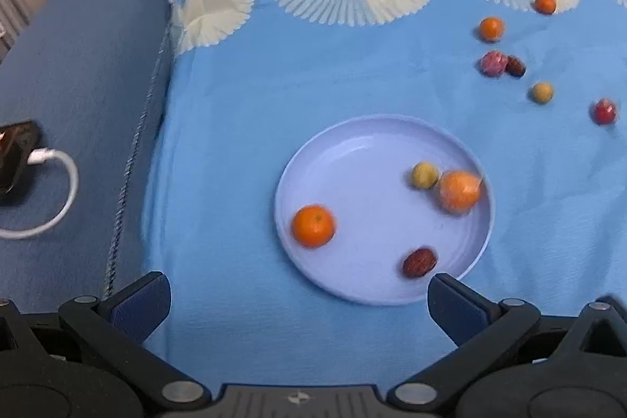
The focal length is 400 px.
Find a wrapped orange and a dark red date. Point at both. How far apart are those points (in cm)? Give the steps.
Wrapped orange: pixel (459, 191), depth ≈ 33.1 cm
Dark red date: pixel (419, 263), depth ≈ 31.3 cm
Difference across the image ≈ 7.2 cm
Depth difference = 33.1 - 31.3 = 1.8 cm
Straight-line distance = √(difference across the image² + depth difference²) = √(7.2² + 1.8²) = 7.4 cm
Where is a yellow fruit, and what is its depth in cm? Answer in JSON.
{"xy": [541, 92], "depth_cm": 40.4}
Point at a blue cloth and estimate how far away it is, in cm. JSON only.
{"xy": [228, 102], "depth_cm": 48.2}
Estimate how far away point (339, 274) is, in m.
0.33
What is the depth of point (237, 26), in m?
0.58
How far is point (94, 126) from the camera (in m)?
0.34
